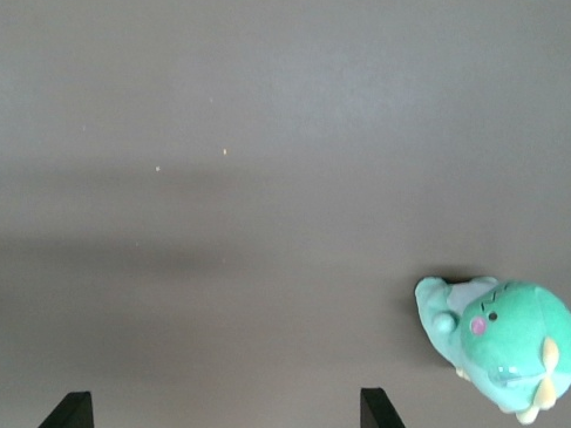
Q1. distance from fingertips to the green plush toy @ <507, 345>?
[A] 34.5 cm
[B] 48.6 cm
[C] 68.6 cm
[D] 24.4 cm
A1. A

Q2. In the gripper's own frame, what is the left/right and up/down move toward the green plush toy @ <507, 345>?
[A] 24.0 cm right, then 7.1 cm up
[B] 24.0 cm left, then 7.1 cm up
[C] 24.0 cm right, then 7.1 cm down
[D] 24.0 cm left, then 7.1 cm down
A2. C

